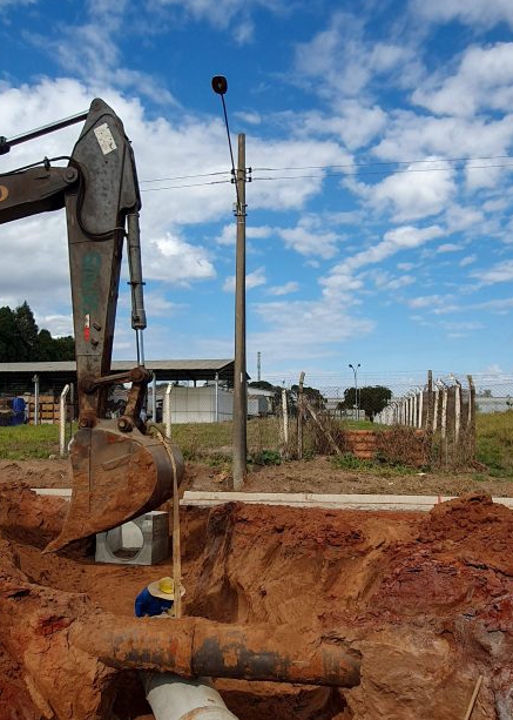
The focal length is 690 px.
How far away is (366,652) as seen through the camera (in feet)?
18.1

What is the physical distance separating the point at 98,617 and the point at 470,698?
314cm

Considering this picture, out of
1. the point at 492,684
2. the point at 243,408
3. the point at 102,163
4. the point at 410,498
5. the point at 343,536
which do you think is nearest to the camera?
the point at 492,684

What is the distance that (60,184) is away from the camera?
5.98 meters

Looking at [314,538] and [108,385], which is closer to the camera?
[108,385]

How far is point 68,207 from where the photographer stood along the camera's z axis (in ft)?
19.8

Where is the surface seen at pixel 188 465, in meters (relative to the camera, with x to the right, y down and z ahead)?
(-1.43, 2.22, 14.31)

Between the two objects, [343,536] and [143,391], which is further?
[343,536]

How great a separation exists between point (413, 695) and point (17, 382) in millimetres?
36837

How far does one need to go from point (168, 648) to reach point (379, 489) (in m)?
7.65

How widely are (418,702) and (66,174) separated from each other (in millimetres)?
5197

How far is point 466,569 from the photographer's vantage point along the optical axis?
5.88m

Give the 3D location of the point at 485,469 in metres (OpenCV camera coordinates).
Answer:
(4.87, 2.35, 14.90)

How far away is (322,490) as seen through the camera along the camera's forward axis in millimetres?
12457

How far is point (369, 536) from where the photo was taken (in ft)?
25.5

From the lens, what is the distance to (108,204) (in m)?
5.90

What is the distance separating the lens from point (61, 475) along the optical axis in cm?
1370

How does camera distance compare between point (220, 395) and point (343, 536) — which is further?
point (220, 395)

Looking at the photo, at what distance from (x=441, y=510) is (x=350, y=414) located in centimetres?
2201

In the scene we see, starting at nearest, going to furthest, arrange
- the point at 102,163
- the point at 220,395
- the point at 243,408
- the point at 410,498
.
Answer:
1. the point at 102,163
2. the point at 410,498
3. the point at 243,408
4. the point at 220,395

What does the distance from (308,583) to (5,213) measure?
507 cm

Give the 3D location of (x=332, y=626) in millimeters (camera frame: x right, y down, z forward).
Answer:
(646, 2262, 5767)

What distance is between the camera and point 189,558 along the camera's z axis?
9.72m
